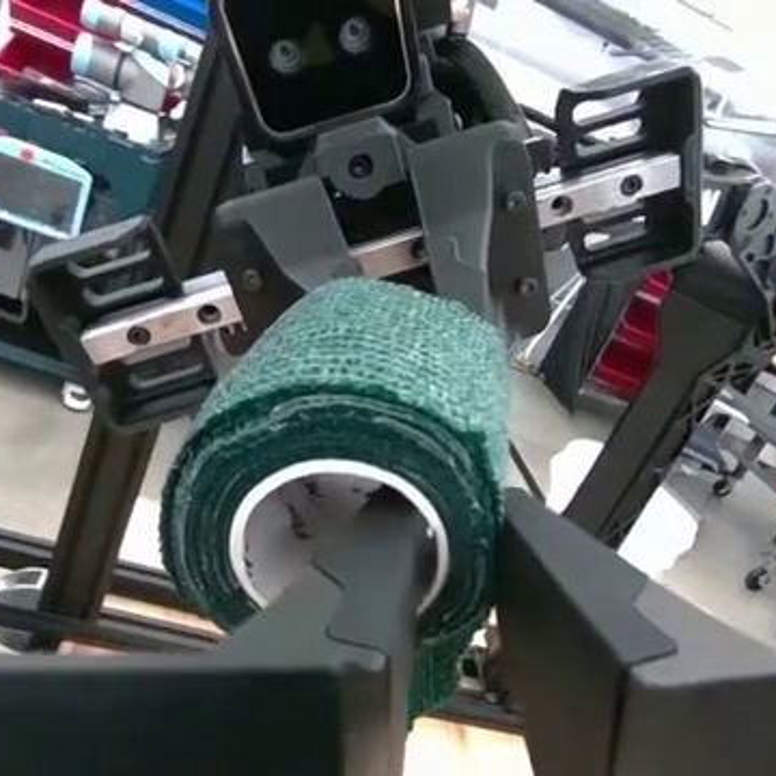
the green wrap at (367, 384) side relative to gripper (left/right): left
